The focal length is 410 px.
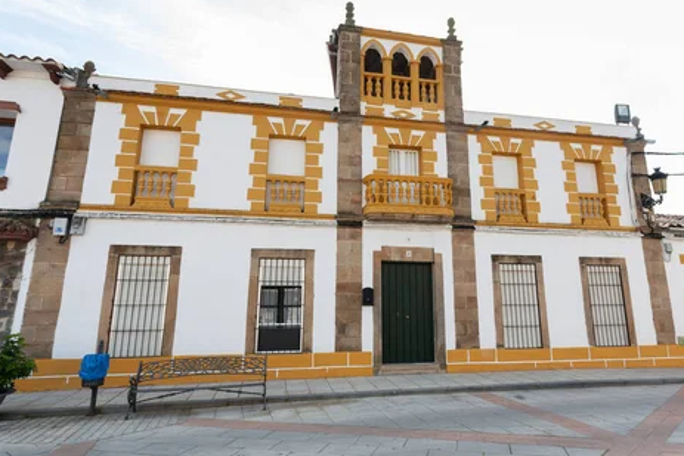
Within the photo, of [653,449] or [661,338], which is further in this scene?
[661,338]

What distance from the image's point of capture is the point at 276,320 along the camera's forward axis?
10.2 metres

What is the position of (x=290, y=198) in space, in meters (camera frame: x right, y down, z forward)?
(-1.32, -0.80, 10.80)

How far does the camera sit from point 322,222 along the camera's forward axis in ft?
34.8

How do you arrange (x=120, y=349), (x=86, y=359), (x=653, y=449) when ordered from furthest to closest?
1. (x=120, y=349)
2. (x=86, y=359)
3. (x=653, y=449)

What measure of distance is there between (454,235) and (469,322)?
7.53 feet

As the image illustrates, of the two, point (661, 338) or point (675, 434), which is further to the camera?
point (661, 338)

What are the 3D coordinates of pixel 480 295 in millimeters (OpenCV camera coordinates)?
(3718, 1786, 10839)

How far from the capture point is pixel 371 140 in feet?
37.0

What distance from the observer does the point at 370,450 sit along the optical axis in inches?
203

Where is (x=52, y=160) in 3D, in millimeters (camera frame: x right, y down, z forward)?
(-6823, -1646, 10142)

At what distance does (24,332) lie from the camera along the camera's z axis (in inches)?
368

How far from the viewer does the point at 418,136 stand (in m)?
11.5

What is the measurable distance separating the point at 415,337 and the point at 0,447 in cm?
791

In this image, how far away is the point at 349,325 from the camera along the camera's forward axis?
1026 cm

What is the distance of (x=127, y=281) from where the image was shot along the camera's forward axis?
9.98 metres

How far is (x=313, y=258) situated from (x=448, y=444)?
588 cm

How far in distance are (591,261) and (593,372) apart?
9.89 feet

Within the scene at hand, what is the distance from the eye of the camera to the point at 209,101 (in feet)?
35.4

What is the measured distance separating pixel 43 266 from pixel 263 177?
516cm

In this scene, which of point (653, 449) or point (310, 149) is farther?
point (310, 149)

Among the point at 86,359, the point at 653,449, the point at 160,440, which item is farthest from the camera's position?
the point at 86,359

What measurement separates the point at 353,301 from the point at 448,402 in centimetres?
343
